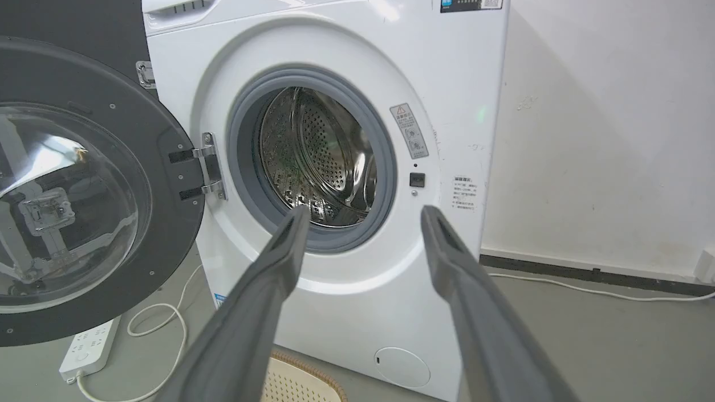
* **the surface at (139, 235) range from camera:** 48.6 centimetres
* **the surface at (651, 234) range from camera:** 75.7 centimetres
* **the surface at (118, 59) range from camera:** 92.3 centimetres
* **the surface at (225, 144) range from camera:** 53.7 centimetres
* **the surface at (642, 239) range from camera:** 77.0 centimetres
